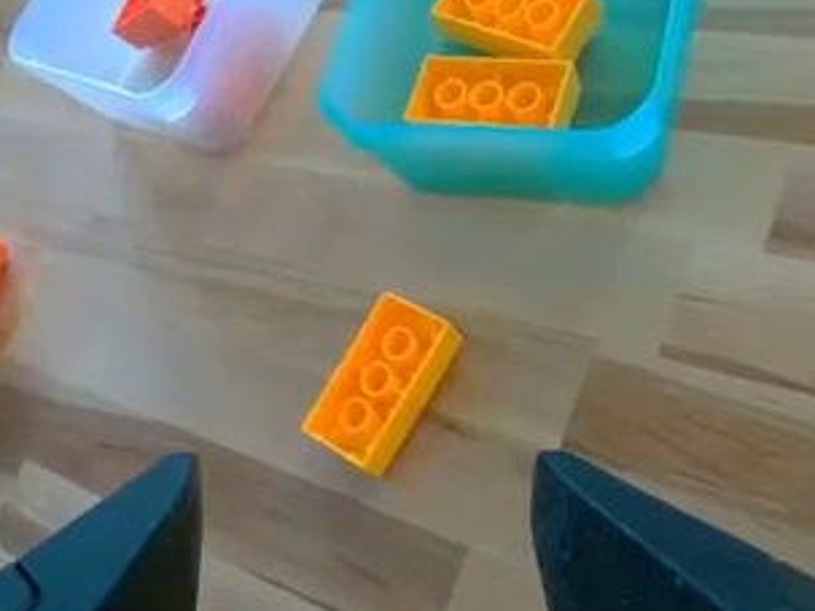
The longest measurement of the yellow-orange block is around 6.6 cm.
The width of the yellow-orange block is 3.9 cm.
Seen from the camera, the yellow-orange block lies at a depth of 34.7 cm.
